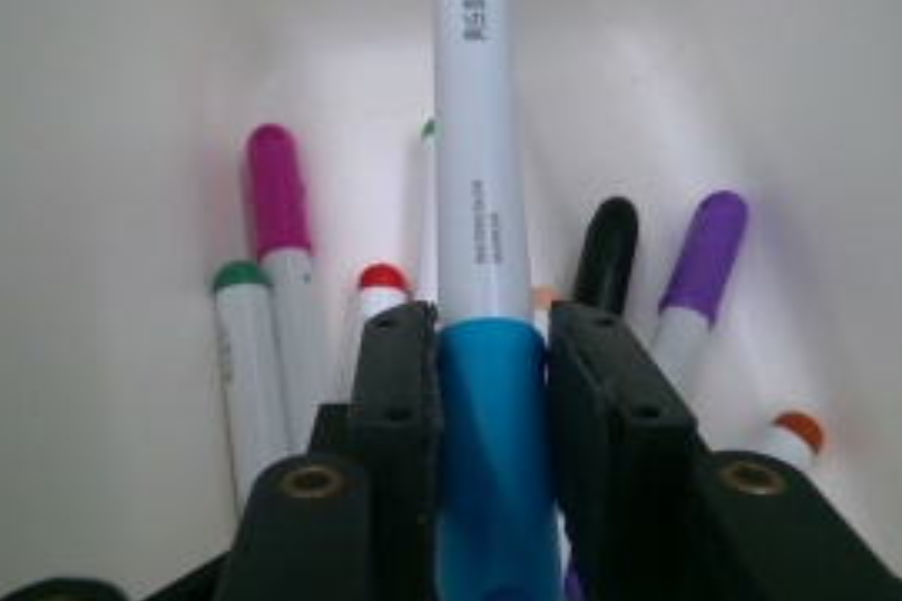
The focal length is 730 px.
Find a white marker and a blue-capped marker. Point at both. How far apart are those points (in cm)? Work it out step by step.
White marker: at (242, 402), depth ~ 19.5 cm
Blue-capped marker: at (496, 549), depth ~ 8.6 cm
Gap in the image plane ~ 5.8 cm
Depth gap = 19.5 - 8.6 = 10.9 cm
Distance = sqrt(gap in the image plane**2 + depth gap**2) = sqrt(5.8**2 + 10.9**2) = 12.3 cm
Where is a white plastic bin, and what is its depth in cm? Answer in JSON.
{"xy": [866, 68], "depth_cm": 18.0}
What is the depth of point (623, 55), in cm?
25.8
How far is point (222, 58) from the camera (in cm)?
22.7
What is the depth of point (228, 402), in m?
0.198
